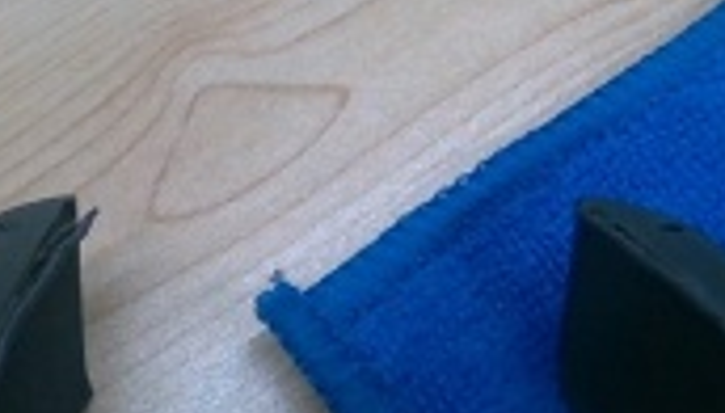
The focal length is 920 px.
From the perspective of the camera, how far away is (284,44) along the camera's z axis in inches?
4.94

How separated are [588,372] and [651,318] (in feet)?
0.039

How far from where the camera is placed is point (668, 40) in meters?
0.134

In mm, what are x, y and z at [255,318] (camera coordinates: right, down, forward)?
(-13, 13, 110)

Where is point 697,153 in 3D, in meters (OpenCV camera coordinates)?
(0.040, -0.006, 0.118)

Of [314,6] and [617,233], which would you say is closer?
[617,233]

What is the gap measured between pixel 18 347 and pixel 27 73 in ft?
0.197

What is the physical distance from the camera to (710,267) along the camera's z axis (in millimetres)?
83

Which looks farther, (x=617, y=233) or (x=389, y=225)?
(x=389, y=225)

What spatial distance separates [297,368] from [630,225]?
0.134ft

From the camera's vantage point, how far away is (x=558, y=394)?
0.104 metres

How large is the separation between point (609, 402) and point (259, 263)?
44mm

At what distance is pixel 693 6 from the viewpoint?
137mm

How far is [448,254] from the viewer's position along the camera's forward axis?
0.115 m

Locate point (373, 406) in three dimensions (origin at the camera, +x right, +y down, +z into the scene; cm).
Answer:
(0.1, 2.3, 10.5)

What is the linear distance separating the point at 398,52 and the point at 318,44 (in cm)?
1.1

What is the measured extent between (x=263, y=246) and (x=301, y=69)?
26 millimetres

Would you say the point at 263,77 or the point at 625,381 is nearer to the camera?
the point at 625,381

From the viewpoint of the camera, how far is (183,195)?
4.52 inches

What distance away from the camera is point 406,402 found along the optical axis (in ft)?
0.354

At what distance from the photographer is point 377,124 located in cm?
12.2
